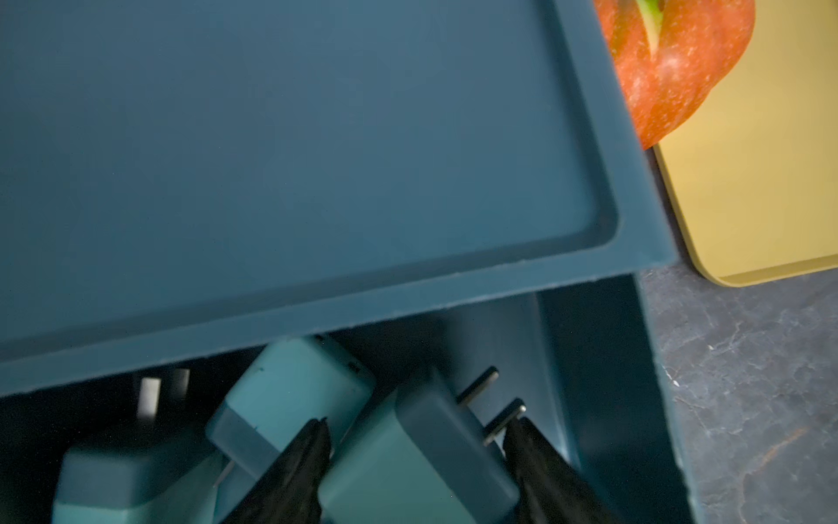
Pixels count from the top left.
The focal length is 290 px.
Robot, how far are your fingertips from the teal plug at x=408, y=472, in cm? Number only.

2.6

